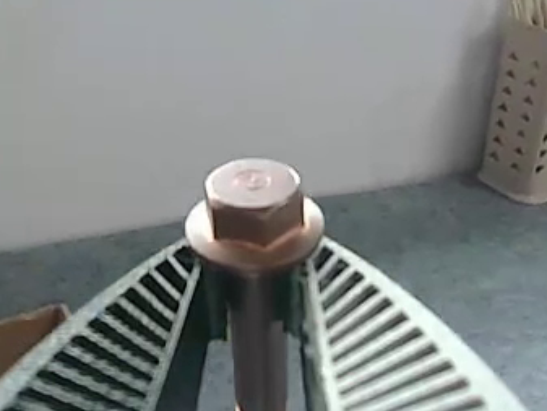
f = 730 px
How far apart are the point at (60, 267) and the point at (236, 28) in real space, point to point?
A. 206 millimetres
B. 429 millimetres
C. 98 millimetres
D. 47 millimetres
A. 206 millimetres

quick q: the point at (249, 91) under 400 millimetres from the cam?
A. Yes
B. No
B. No

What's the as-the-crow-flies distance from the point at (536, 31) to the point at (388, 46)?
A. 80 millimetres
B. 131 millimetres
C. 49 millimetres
B. 131 millimetres

